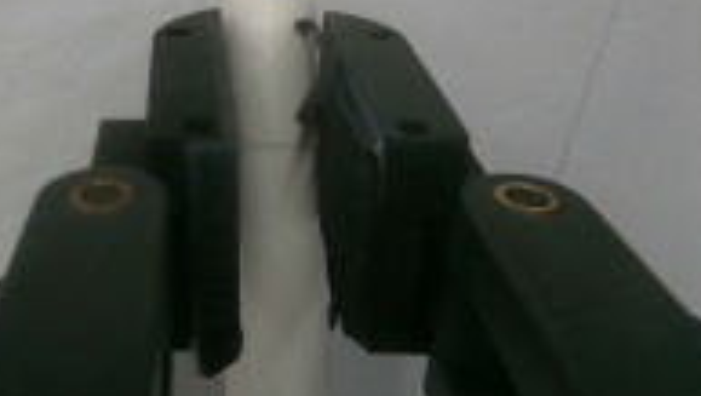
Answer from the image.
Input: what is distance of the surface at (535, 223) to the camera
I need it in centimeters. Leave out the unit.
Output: 7.4
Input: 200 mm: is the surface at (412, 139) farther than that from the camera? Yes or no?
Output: No
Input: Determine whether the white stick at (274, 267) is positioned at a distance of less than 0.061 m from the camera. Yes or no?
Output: No
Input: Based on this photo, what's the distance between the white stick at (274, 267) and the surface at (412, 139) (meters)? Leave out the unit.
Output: 0.027
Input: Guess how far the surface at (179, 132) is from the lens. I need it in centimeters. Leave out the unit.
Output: 7.6
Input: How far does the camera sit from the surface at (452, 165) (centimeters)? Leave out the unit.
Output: 7.9
